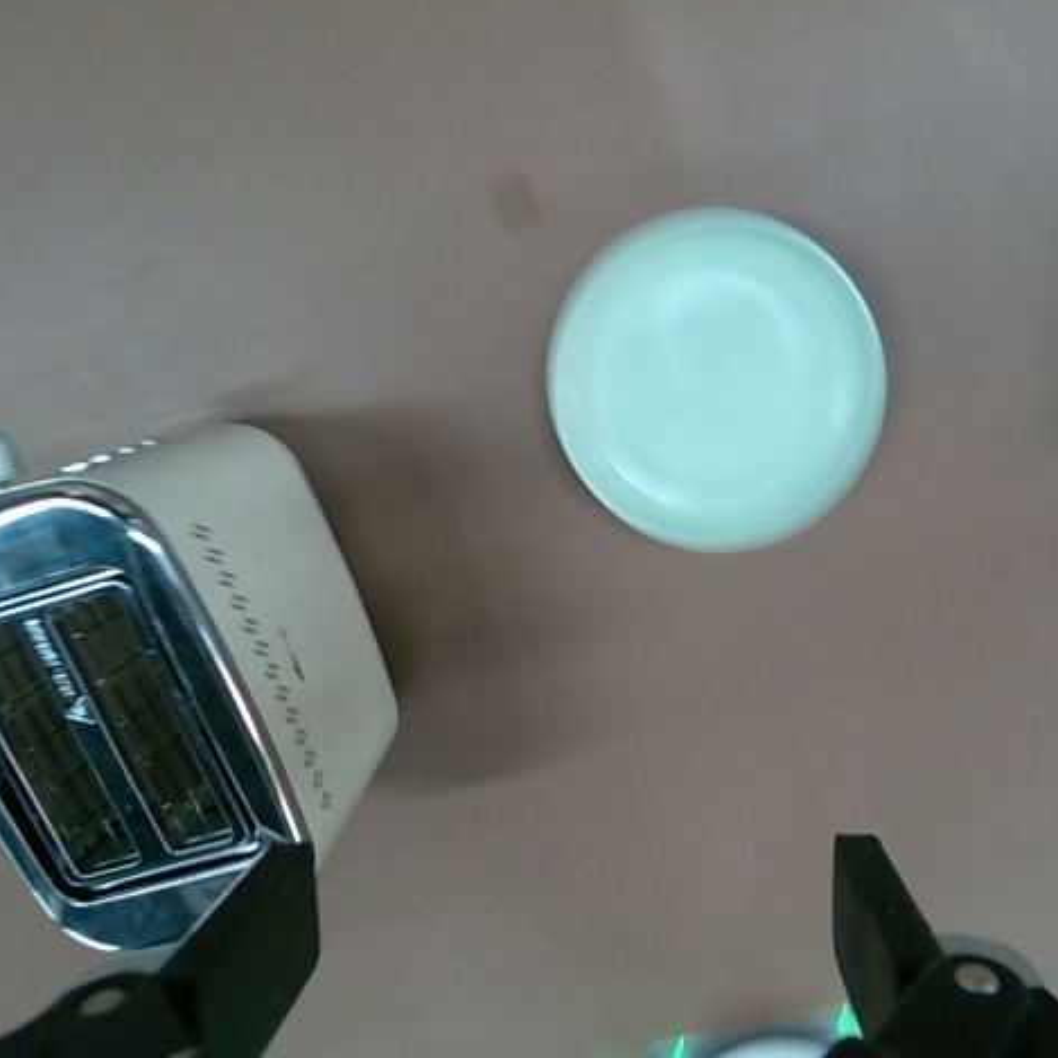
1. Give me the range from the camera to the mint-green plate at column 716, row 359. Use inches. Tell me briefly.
In camera coordinates, the mint-green plate at column 716, row 359 has a depth of 21.1in.
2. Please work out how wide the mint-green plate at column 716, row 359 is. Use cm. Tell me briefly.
For the mint-green plate at column 716, row 359, the width is 20.3cm.
